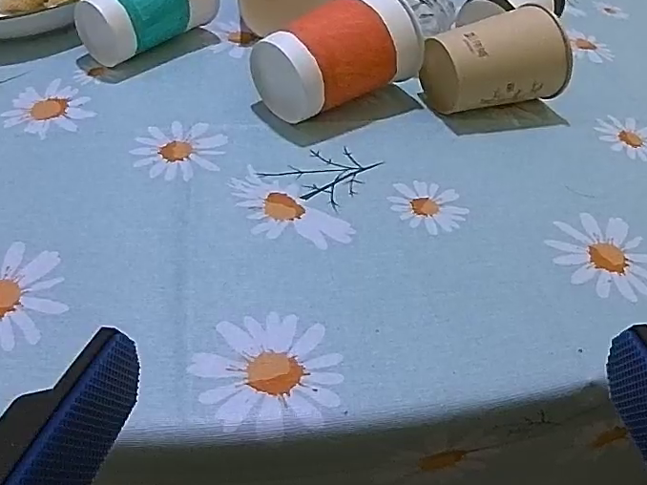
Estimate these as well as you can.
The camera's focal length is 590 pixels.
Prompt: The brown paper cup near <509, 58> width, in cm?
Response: roughly 5.8 centimetres

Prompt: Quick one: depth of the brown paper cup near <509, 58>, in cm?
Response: That's 36.8 centimetres.

